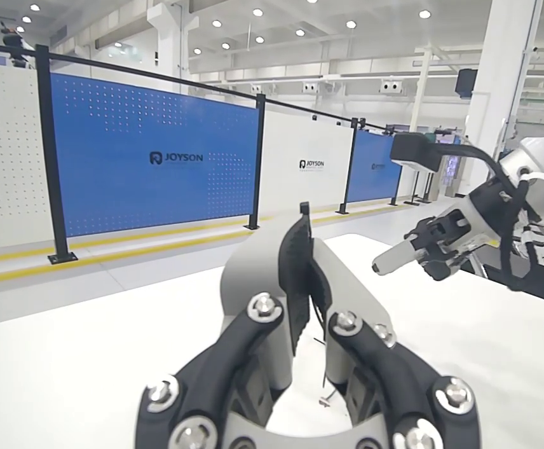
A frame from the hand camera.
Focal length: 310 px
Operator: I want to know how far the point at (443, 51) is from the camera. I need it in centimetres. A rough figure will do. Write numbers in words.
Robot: five hundred fifty-seven centimetres
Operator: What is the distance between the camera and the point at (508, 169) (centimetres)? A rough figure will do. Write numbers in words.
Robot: twenty-nine centimetres
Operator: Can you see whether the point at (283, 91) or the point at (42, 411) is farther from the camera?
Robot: the point at (283, 91)
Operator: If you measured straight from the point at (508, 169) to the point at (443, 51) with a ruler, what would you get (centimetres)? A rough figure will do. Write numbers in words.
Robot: six hundred ninety-three centimetres
